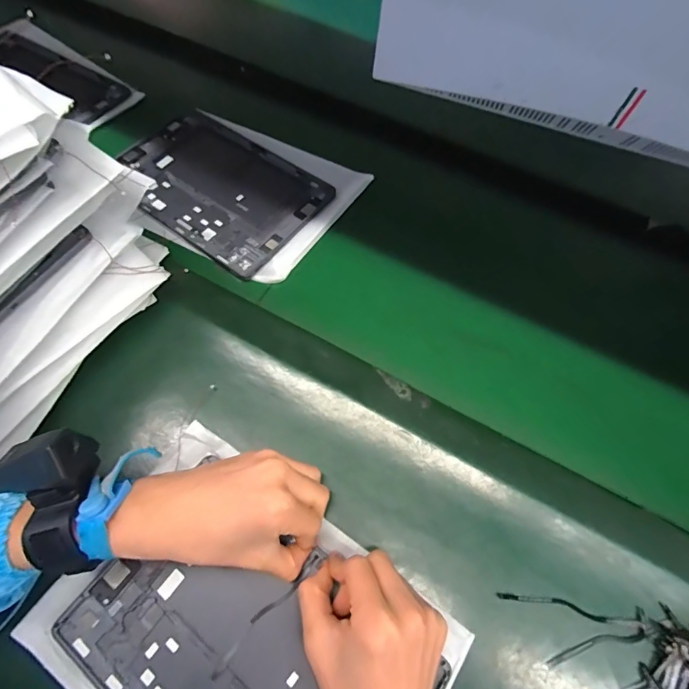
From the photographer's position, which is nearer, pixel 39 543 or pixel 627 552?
pixel 39 543

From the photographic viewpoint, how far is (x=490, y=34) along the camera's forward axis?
0.378 m

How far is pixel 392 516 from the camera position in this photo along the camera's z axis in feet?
1.169

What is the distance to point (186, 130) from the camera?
564 millimetres

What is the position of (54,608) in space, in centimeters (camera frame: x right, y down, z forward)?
(-22.3, 20.3, 32.1)

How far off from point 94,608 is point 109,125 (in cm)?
56.8

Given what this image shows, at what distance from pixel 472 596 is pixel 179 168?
56.6 cm

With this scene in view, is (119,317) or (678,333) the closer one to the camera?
(119,317)

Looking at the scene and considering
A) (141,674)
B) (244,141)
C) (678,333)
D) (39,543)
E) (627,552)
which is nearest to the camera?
(39,543)

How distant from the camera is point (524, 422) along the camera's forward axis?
16.23 inches

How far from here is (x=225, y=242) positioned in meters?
0.479

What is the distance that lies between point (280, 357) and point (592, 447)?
306 millimetres

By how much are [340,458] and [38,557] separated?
227mm

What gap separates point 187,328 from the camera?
1.413 ft

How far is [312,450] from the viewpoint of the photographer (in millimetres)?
383

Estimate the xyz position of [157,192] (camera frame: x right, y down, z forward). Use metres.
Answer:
(-0.230, -0.186, 0.512)

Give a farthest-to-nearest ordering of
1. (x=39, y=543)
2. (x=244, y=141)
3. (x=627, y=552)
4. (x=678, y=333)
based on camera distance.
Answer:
(x=678, y=333), (x=244, y=141), (x=627, y=552), (x=39, y=543)

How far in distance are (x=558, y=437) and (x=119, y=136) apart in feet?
2.097

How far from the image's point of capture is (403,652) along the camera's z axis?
10.12 inches

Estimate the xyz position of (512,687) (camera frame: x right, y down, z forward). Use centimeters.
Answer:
(12.5, 25.4, 31.0)

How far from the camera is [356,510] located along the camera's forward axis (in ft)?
1.187

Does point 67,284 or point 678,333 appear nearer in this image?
point 67,284

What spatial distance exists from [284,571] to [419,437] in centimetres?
15.9
